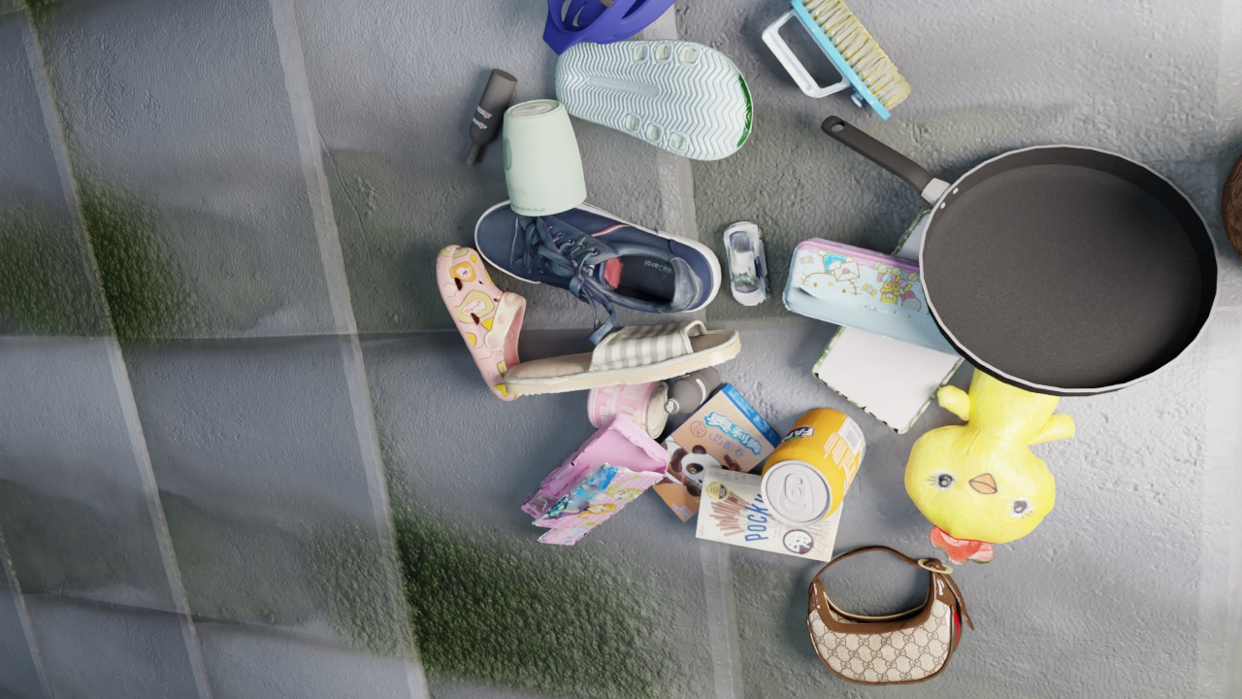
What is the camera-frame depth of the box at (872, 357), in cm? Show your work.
Edges: (928, 209), (814, 375)
Physical size parallel to the image plane: about 19.4 cm
Size in pixels = sqrt((928 - 814)^2 + (375 - 209)^2) = 201 px
Focal length: about 890 px
Distance = focal length * physical size / size in pixels = 890 * 19.4 / 201 = 85.9 cm
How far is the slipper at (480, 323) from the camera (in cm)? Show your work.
Edges: (441, 249), (517, 396)
Physical size parallel to the image plane: about 19.5 cm
Size in pixels = sqrt((517 - 441)^2 + (396 - 249)^2) = 165 px
Distance = focal length * physical size / size in pixels = 890 * 19.5 / 165 = 105.2 cm
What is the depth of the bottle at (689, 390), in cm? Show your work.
Edges: (665, 403), (721, 380)
Physical size parallel to the image plane: about 6.4 cm
Size in pixels = sqrt((721 - 665)^2 + (403 - 380)^2) = 61 px
Distance = focal length * physical size / size in pixels = 890 * 6.4 / 61 = 93.4 cm
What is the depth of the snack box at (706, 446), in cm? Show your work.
Edges: (662, 498), (756, 411)
Physical size parallel to the image plane: about 14.4 cm
Size in pixels = sqrt((756 - 662)^2 + (498 - 411)^2) = 128 px
Distance = focal length * physical size / size in pixels = 890 * 14.4 / 128 = 100.1 cm
